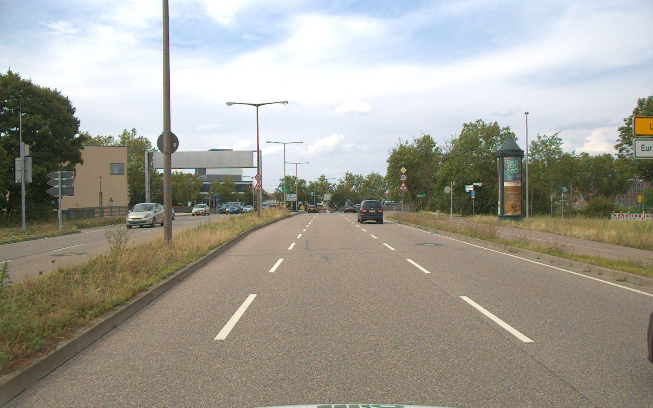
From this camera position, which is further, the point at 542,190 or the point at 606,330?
the point at 542,190

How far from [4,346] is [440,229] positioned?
85.8ft

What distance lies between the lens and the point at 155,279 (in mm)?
9281

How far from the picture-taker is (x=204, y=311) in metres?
7.61

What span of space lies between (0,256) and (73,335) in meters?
14.8

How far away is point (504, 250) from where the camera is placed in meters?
18.0

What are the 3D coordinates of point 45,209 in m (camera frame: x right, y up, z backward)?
(-24.82, -0.77, -47.66)

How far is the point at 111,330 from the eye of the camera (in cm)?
641

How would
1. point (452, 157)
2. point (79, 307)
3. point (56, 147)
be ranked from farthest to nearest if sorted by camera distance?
point (452, 157), point (56, 147), point (79, 307)

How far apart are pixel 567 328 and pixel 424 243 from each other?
554 inches

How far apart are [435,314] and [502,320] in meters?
0.89

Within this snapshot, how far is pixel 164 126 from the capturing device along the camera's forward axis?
50.1 feet

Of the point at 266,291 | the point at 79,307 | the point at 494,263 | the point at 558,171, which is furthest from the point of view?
the point at 558,171

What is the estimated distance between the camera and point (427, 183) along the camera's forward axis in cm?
7221

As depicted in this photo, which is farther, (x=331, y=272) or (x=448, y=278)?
(x=331, y=272)

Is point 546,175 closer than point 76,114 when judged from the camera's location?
No

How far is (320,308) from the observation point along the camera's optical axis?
7.96 meters

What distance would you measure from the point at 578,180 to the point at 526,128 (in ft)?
64.9

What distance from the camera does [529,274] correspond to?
11969mm

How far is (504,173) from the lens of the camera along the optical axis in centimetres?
3401

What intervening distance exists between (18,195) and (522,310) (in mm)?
47541

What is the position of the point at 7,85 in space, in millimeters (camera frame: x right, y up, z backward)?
(-27288, 9203, -46185)

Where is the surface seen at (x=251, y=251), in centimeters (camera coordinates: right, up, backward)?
(-258, -154, -1760)
